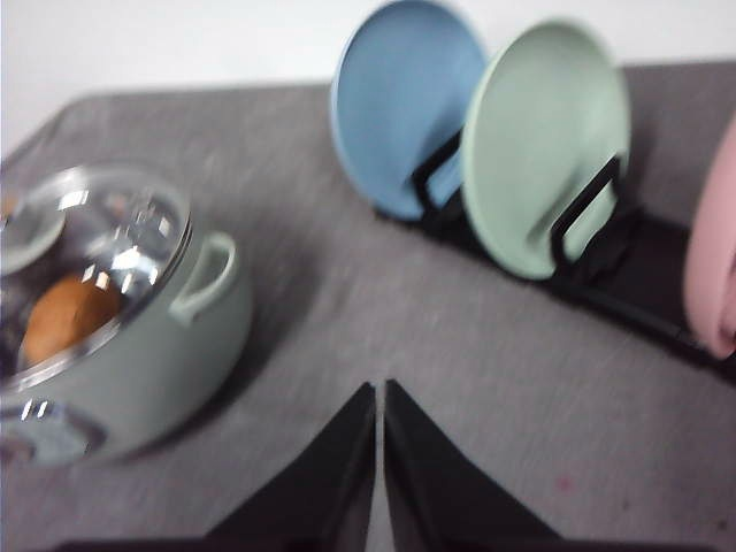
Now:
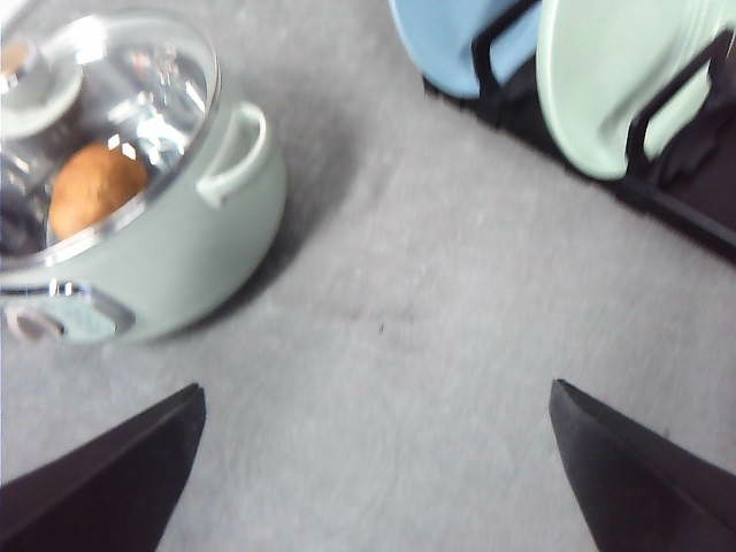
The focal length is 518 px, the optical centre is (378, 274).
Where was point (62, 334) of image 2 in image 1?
[31, 456]
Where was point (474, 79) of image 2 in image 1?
[416, 206]
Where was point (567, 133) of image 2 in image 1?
[499, 241]
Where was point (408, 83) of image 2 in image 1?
[361, 210]
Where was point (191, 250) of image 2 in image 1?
[164, 364]
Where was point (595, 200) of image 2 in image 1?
[533, 298]
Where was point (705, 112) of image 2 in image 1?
[614, 221]
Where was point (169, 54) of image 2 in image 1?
[145, 197]
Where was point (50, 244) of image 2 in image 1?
[21, 369]
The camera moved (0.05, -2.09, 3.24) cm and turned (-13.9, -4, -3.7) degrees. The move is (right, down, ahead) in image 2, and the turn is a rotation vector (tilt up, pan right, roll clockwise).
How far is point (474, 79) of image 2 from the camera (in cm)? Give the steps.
Match in image 1: (416, 206)
Lens distortion: small
Without the rotation = (416, 206) rotated by (13.9, 4, 3.7) degrees = (465, 74)
Disparity in x = 465 − 474 = -9 px, too small to triangulate
Depth ≈ 44.7 cm
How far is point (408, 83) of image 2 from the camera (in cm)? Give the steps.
Match in image 1: (361, 210)
Lens distortion: small
Without the rotation = (361, 210) rotated by (13.9, 4, 3.7) degrees = (406, 76)
Disparity in y = 76 − 83 = -7 px, too small to triangulate
Depth ≈ 51.9 cm
